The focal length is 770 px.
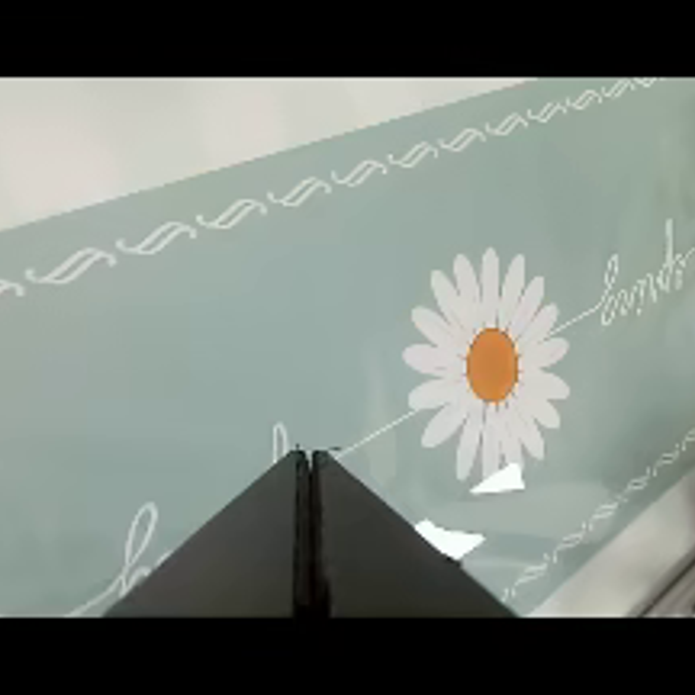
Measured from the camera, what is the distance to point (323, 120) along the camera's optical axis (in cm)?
33.6

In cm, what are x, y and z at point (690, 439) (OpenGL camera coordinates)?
(21.5, -5.8, -49.2)

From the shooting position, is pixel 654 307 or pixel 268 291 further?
pixel 654 307

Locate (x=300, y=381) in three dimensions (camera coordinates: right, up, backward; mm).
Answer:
(-20, -14, -325)

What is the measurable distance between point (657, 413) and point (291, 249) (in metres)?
0.27

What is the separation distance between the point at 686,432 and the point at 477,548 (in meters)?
0.19

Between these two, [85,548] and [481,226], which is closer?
[85,548]

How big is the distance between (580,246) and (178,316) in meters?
0.24

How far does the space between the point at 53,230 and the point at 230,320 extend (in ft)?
0.25

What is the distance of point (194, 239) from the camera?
300mm

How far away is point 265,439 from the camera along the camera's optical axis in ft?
1.03

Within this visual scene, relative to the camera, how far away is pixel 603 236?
445 mm

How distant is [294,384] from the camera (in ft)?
1.06

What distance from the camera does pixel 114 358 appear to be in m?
0.28

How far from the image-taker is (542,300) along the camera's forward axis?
41.4cm

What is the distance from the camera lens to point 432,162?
0.37 m

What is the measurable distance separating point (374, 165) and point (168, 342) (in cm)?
12.8

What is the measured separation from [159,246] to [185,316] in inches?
1.12

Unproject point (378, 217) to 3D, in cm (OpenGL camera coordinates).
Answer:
(1.4, 5.9, -35.3)

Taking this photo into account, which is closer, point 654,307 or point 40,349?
point 40,349

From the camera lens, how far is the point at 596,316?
0.44m
